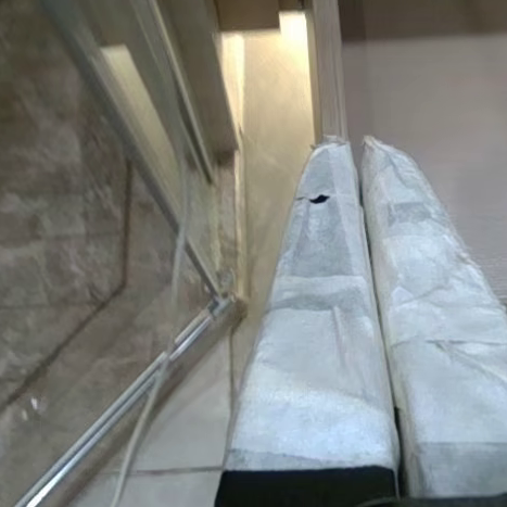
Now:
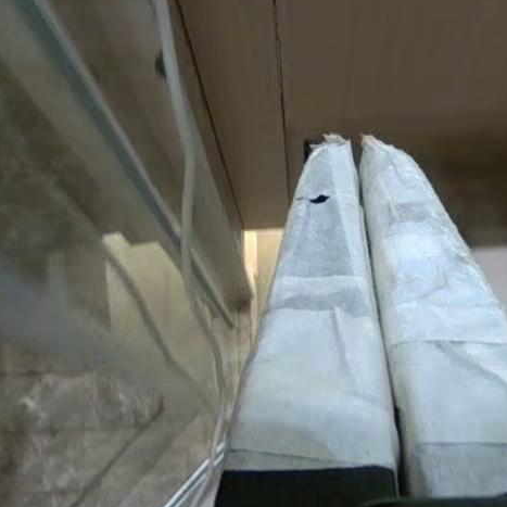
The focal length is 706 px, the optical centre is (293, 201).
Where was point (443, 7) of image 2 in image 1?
out of view
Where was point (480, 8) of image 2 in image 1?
out of view
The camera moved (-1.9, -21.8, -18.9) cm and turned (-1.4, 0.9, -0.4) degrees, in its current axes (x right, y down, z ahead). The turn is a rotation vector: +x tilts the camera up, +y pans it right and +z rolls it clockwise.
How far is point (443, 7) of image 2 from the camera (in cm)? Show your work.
Same point in image 1: out of view, so can't triangulate
Depth ≈ 44.7 cm
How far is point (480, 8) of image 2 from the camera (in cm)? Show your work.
Same point in image 1: out of view, so can't triangulate
Depth ≈ 44.8 cm
